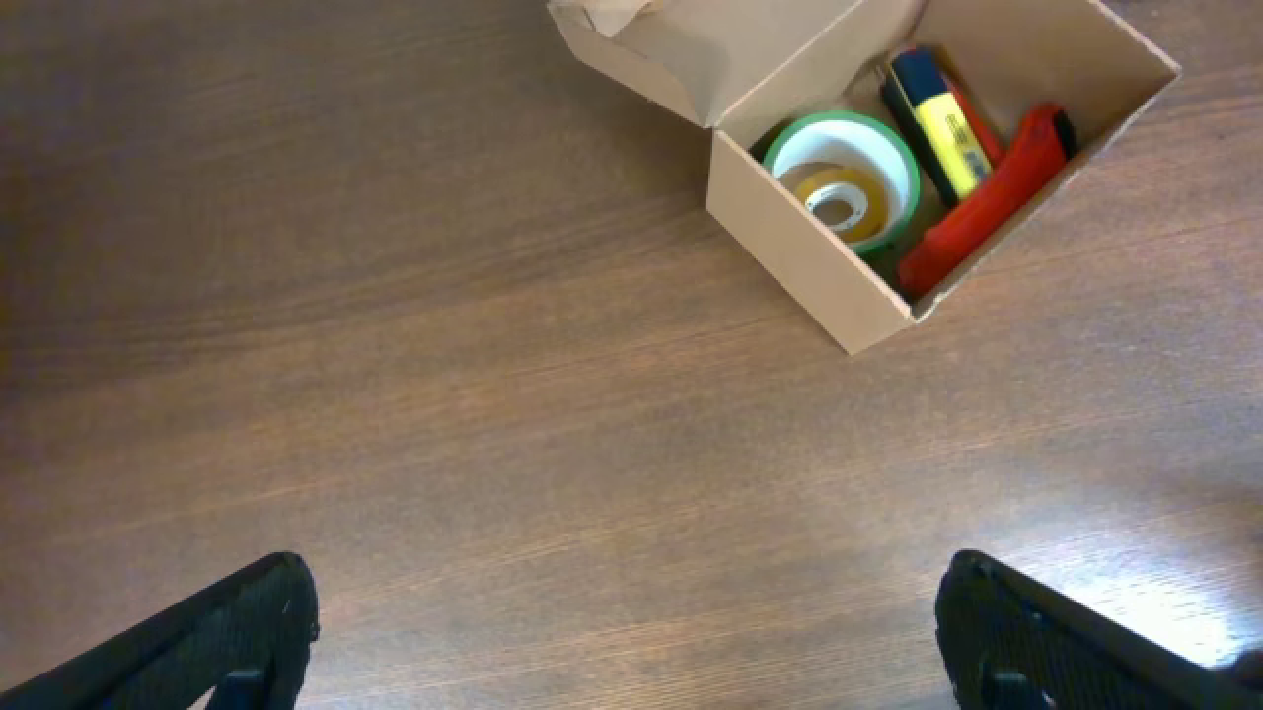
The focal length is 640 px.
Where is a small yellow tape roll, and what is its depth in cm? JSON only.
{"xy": [849, 188], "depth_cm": 40.1}
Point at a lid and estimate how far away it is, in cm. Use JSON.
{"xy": [699, 50], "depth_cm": 33.2}
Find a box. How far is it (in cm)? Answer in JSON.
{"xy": [742, 62], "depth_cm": 32.8}
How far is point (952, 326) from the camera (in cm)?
40.0
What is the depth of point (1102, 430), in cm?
38.3
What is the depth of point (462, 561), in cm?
39.3
